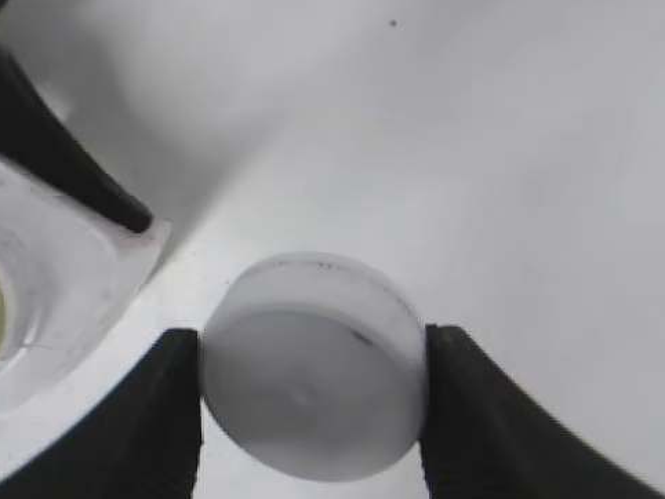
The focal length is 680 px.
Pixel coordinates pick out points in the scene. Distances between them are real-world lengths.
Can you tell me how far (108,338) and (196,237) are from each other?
55mm

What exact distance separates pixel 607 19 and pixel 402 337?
21.0cm

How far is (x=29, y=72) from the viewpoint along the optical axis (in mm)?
253

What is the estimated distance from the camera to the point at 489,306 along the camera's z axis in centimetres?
28.0

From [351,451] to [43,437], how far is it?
0.717 feet

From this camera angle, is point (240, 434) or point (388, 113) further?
point (388, 113)

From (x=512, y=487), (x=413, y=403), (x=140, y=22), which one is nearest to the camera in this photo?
(x=512, y=487)

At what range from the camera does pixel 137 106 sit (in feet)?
0.85

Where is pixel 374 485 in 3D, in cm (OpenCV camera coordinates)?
(1.8, 10.1, 29.3)

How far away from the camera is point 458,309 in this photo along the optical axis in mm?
280

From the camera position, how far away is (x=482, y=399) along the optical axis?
3.61 inches

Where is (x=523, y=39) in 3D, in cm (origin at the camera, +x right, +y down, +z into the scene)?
(7.3, -8.1, 26.1)

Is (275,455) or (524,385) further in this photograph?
(524,385)

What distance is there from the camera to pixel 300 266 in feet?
0.36

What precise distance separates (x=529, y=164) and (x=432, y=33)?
0.06m

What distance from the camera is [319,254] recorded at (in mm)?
273

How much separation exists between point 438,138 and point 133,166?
12.0cm

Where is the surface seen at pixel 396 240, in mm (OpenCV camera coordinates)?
(26, -4, 274)

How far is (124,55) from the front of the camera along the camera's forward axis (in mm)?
254

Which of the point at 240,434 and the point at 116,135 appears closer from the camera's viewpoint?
the point at 240,434

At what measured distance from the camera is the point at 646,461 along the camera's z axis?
0.29 meters

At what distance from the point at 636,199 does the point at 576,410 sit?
91 millimetres

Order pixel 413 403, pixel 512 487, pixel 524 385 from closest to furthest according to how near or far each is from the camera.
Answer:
pixel 512 487, pixel 413 403, pixel 524 385
